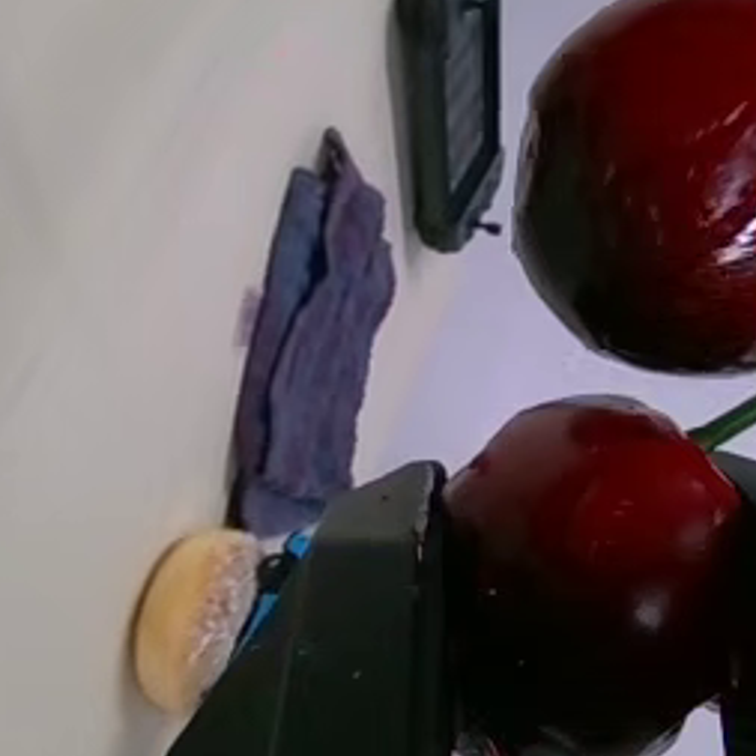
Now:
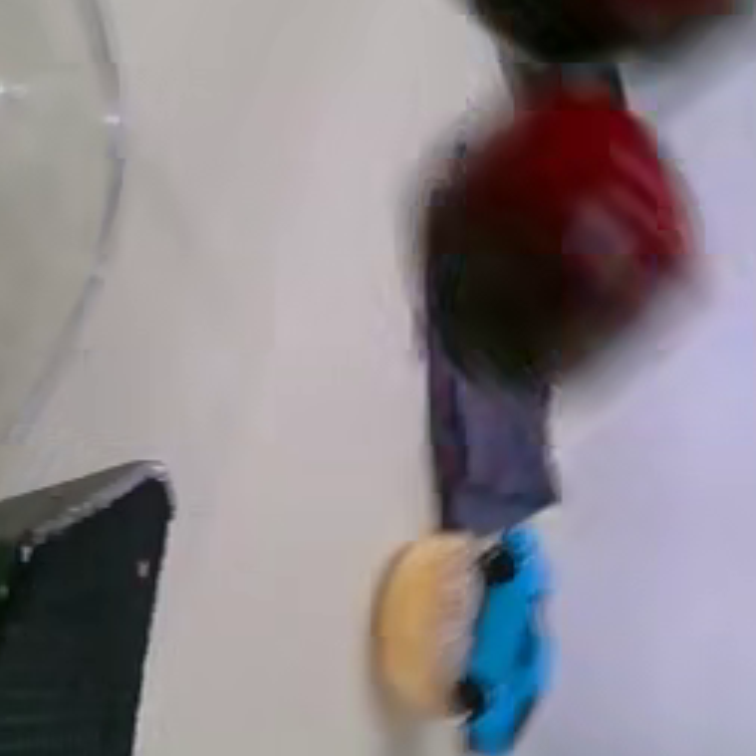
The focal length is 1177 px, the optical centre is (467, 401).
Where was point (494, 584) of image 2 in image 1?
[266, 591]
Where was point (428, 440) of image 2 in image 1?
[232, 430]
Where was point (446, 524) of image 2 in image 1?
[231, 519]
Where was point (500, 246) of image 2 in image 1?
moved
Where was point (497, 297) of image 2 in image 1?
moved
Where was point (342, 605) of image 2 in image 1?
[104, 587]
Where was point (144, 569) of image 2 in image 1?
on the gripper
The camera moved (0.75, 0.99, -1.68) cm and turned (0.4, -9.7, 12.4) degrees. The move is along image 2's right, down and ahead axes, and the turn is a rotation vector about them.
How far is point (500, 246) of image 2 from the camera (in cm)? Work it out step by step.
Match in image 1: it moved, so can't triangulate
Estimated depth ≈ 10.6 cm
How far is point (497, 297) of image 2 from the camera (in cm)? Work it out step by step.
Match in image 1: it moved, so can't triangulate
Estimated depth ≈ 10.8 cm
